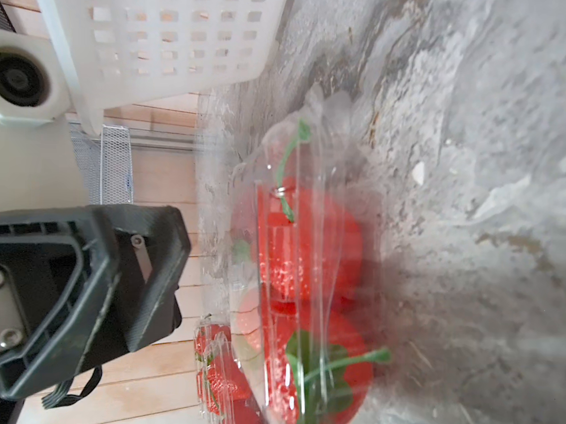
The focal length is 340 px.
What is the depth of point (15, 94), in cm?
14.2
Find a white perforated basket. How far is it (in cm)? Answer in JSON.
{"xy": [154, 30], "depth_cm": 15.8}
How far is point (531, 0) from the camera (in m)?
0.066
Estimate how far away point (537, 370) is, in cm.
6.8
